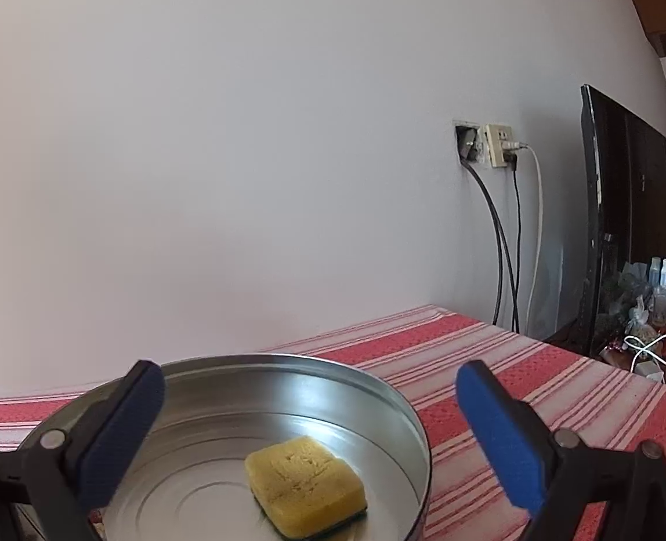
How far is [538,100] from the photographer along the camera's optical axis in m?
0.69

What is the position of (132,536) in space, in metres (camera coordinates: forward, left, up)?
(0.157, 0.128, -0.178)

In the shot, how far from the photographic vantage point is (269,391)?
0.998 feet

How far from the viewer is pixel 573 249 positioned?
0.82 meters

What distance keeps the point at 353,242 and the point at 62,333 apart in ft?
1.39

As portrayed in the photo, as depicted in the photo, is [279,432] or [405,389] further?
[405,389]

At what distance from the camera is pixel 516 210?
0.68 m

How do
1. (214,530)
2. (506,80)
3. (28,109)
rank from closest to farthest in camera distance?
1. (214,530)
2. (28,109)
3. (506,80)

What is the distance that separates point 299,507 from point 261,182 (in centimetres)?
37.9

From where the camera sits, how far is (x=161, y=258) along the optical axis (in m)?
0.40

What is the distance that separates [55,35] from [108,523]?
539mm

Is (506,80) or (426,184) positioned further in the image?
(506,80)

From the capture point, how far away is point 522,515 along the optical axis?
16.1 centimetres

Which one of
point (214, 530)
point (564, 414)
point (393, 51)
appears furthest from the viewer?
point (393, 51)

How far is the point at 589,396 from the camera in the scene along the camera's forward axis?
25.9 centimetres

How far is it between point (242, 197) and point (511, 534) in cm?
44.3

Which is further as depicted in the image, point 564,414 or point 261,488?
point 564,414

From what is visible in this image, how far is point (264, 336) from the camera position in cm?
47.9

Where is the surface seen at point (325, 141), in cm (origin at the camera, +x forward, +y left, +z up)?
(47.5, 0.9, 18.0)

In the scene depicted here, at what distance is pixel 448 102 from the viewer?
56.3 cm

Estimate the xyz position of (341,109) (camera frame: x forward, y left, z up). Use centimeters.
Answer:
(47.9, -1.5, 23.2)

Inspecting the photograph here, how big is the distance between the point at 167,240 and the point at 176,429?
228 millimetres

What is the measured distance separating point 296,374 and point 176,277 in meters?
0.22
